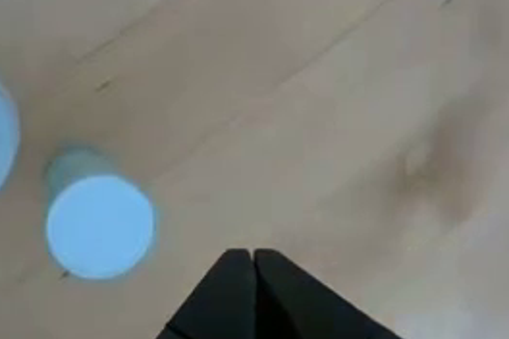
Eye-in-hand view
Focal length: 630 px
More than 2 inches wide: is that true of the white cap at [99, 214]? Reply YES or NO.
NO

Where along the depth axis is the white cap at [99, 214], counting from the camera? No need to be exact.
Around 15 centimetres

